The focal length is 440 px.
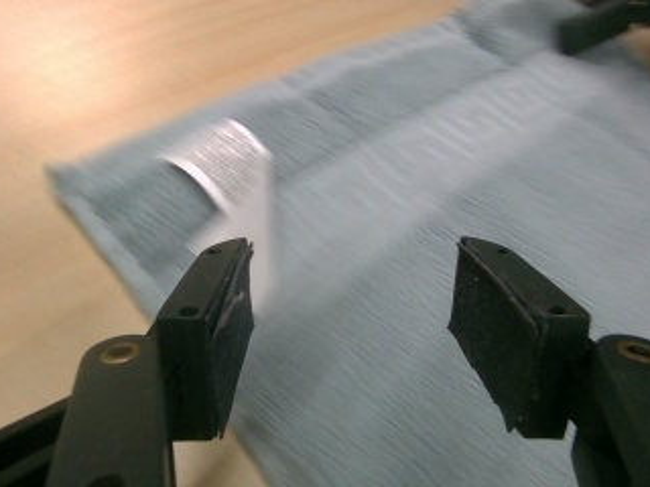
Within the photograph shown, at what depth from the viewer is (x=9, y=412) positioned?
118 millimetres

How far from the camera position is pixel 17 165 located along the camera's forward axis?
0.525ft

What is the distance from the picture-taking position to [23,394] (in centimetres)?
12.1

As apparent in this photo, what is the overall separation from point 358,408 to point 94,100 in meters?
0.165

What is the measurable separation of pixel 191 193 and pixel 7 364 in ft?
0.272

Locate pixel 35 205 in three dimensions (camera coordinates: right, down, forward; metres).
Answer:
(-0.103, -0.013, 0.153)

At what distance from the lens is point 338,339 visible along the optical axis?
0.504 ft

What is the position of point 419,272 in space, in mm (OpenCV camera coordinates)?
(38, 12, 177)

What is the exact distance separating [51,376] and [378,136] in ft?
0.543

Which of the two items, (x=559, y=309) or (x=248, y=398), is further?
(x=248, y=398)

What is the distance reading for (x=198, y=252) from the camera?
158 millimetres

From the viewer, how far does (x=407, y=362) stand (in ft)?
0.509

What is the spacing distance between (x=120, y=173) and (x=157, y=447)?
14.3cm

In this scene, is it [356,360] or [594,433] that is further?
[356,360]

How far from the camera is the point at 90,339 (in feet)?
0.438

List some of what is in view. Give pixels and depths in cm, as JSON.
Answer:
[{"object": "label", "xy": [226, 169], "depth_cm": 17.9}]

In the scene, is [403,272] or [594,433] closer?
[594,433]

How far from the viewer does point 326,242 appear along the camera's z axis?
0.174 metres
